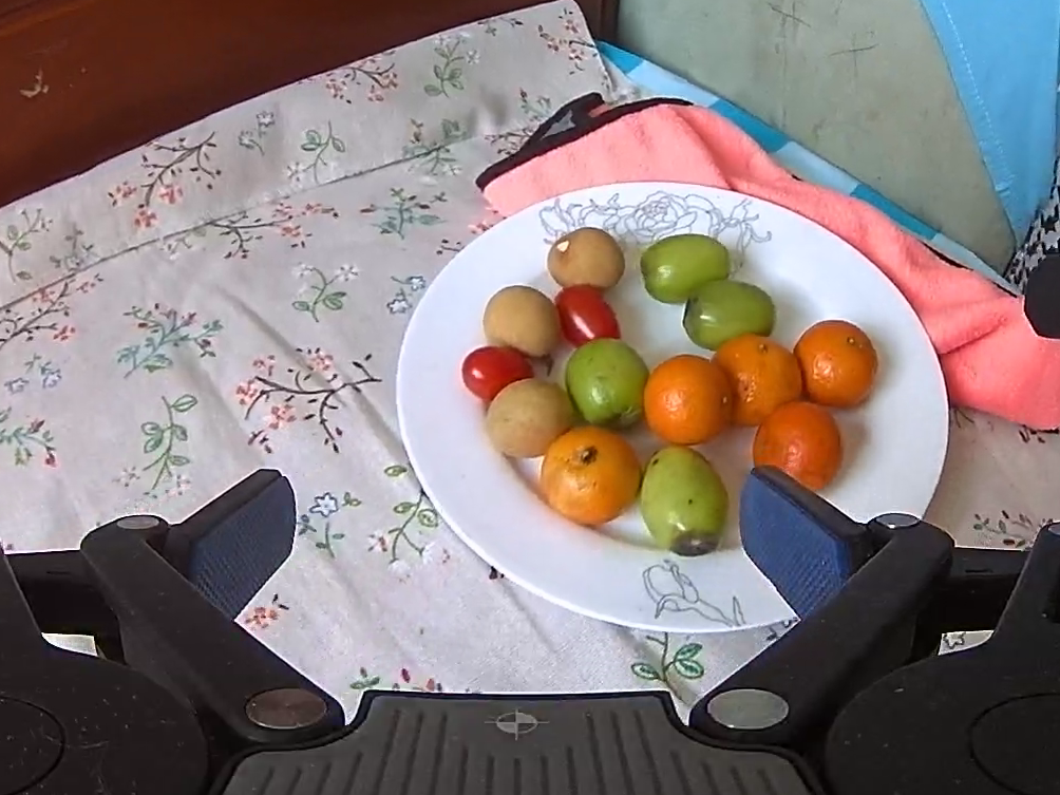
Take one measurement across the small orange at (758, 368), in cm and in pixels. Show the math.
Physical span ≈ 2.8 cm
Opposite edges: (748, 334), (771, 411)
Span in pixels = √((771 − 748)² + (411 − 334)²) = 80 px
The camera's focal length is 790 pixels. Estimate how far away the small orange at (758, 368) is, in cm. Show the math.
Depth = focal length × physical span ÷ span in pixels = 790 × 2.8 ÷ 80 = 27.6 cm
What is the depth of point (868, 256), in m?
0.330
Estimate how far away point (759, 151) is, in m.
0.403
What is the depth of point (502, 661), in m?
0.219
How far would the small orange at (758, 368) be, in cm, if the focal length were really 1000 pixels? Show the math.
Depth = focal length × physical span ÷ span in pixels = 1000 × 2.8 ÷ 80 = 35.0 cm
